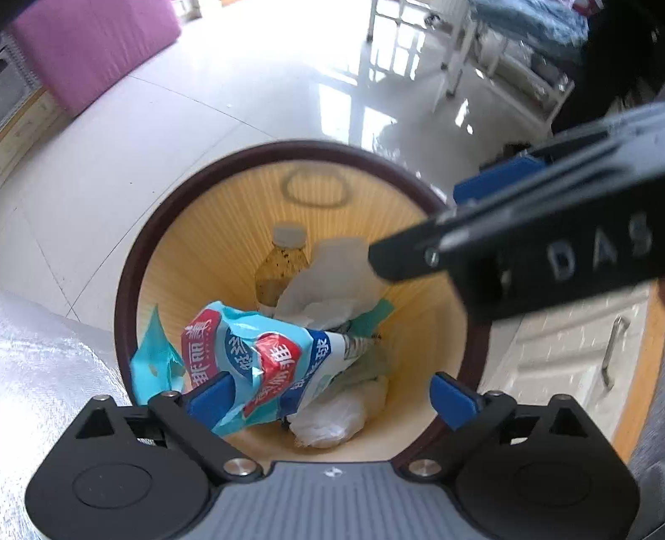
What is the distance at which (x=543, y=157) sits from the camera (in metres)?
0.134

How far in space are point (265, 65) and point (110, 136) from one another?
67.5 cm

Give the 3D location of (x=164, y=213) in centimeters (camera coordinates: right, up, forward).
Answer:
(-11.9, 4.3, 19.8)

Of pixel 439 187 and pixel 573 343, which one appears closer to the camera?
pixel 573 343

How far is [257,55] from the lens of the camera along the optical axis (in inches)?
42.97

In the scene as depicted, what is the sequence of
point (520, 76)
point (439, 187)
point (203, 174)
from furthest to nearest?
point (520, 76), point (439, 187), point (203, 174)

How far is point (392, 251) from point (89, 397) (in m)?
0.322

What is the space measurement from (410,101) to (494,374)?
92.3cm

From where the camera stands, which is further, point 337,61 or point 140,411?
point 337,61

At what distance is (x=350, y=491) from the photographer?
5.0 cm

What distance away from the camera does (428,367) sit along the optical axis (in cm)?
22.3

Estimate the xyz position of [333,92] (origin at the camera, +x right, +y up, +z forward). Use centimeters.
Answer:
(0.2, 63.3, 98.4)

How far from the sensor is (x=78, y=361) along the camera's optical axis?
10.19 inches

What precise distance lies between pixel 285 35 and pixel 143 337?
1.536 m

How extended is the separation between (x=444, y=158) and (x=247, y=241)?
31.71 inches

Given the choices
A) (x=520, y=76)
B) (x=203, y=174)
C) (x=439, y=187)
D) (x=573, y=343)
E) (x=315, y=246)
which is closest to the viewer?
(x=203, y=174)

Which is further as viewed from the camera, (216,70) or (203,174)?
(216,70)

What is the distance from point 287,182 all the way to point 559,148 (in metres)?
0.202

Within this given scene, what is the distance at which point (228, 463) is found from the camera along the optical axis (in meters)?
0.058

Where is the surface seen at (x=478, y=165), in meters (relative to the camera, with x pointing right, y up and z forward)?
(0.461, 0.343, 0.884)

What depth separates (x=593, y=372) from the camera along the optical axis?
319 mm

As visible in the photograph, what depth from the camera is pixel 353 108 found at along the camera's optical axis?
0.953m

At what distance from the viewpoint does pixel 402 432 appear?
0.622 ft
